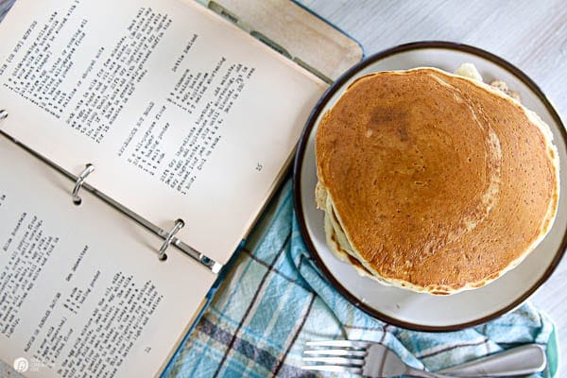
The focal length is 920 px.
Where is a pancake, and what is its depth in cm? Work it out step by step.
Location: (433, 180)
Edge pixels: (316, 151), (556, 208)
Apparent size = √((556 − 316)² + (208 − 151)²) = 247 px
True size ≈ 15.0 cm
Distance from the camera = focal length × true size ÷ apparent size = 920 × 15.0 ÷ 247 = 55.9 cm
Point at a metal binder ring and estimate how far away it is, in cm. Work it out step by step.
Location: (170, 238)
Edge pixels: (159, 258), (181, 219)
Apparent size = √((181 − 159)² + (258 − 219)²) = 45 px
True size ≈ 3.1 cm
Distance from the camera = focal length × true size ÷ apparent size = 920 × 3.1 ÷ 45 = 63.4 cm
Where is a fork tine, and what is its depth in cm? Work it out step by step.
Location: (332, 369)
Edge pixels: (301, 367), (361, 370)
Apparent size = √((361 − 301)² + (370 − 367)²) = 60 px
True size ≈ 4.1 cm
Distance from the camera = focal length × true size ÷ apparent size = 920 × 4.1 ÷ 60 = 62.9 cm
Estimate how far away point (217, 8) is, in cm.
67.0
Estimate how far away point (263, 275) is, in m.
0.654
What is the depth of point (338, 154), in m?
0.568
